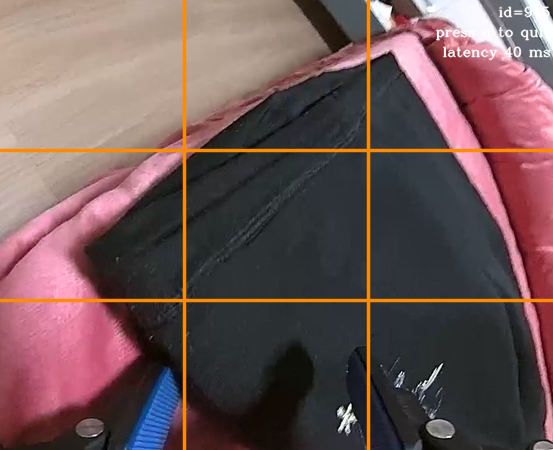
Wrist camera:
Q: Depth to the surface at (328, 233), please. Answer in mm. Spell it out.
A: One hundred sixty-eight millimetres
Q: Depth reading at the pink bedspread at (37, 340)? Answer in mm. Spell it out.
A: Eighty-five millimetres
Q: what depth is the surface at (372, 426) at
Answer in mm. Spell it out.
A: Eighty-five millimetres
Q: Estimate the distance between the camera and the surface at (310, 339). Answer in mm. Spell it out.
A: One hundred forty-three millimetres
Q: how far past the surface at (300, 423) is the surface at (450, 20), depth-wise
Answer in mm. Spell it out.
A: One thousand three hundred thirteen millimetres
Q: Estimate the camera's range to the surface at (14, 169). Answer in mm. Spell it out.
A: Four hundred seventy-six millimetres
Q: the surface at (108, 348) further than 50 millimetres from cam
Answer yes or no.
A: Yes
